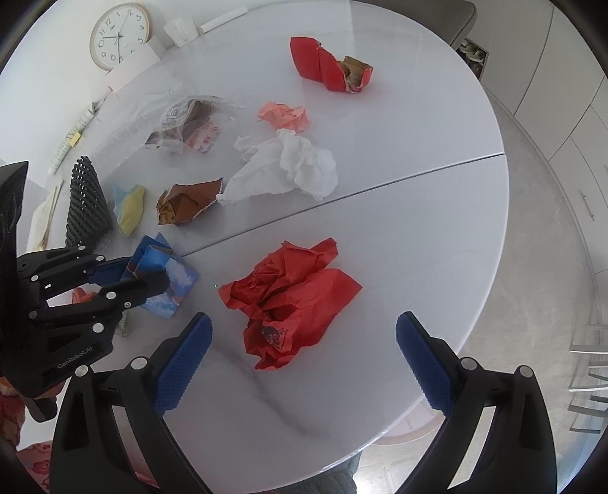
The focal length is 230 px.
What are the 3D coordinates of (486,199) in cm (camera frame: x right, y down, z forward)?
(15.0, -4.4, 14.2)

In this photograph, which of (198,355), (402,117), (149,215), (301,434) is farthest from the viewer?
(149,215)

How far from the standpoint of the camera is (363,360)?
0.438 ft

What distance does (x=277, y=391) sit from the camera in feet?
0.453

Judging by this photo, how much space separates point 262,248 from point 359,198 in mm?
79

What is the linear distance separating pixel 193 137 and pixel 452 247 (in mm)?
269

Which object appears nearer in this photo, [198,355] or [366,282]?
[198,355]

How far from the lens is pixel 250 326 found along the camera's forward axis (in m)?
0.130

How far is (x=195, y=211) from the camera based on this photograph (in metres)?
0.174

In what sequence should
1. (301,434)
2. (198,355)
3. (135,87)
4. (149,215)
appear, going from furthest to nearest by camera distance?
1. (135,87)
2. (149,215)
3. (301,434)
4. (198,355)

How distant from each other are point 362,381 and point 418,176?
154 millimetres

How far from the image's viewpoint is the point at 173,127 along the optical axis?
185mm

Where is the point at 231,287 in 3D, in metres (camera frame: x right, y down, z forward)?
(-0.037, 0.018, 0.121)

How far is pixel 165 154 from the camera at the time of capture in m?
0.232

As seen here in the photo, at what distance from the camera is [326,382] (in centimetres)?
13.4

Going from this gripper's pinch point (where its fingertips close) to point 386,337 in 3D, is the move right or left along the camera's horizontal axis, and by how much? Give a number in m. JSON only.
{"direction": "right", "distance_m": 0.053}

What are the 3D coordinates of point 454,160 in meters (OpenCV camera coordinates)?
(0.130, -0.078, 0.156)

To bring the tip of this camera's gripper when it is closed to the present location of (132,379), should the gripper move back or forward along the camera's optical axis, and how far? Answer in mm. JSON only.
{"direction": "back", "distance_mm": 73}

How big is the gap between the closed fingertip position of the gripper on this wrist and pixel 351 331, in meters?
0.036

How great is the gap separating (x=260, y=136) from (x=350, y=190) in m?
0.106

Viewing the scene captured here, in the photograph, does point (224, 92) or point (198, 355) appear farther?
point (224, 92)

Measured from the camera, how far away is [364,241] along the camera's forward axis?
0.154m

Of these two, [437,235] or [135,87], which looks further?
[135,87]

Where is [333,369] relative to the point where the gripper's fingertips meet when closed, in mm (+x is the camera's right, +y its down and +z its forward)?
(20, 38, 6)

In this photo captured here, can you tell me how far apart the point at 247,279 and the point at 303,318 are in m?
0.037

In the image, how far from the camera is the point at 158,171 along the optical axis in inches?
8.86

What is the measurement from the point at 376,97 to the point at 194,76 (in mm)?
322
